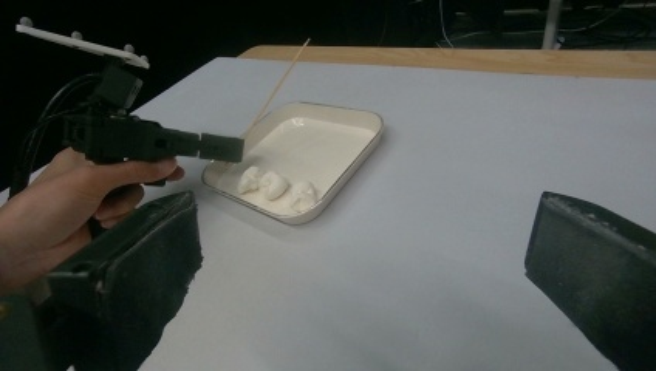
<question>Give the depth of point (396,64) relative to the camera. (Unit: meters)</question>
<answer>Somewhere near 0.485 m.</answer>
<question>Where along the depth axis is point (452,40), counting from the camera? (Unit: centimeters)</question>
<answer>It's roughly 175.3 cm from the lens.</answer>
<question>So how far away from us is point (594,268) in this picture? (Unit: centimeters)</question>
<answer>The depth is 6.8 cm.</answer>
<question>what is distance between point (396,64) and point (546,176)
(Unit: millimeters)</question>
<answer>Roughly 299 mm in a straight line.</answer>
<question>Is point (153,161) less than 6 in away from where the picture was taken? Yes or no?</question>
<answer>no</answer>
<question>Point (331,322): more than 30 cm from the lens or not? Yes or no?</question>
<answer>no</answer>
